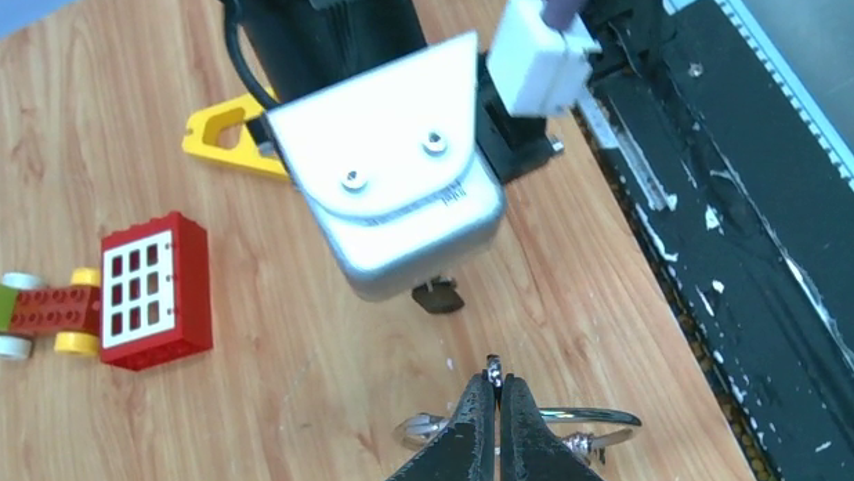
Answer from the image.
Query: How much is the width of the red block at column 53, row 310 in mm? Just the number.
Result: 32
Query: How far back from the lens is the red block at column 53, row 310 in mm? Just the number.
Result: 421
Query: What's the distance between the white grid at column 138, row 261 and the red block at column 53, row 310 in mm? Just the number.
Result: 76
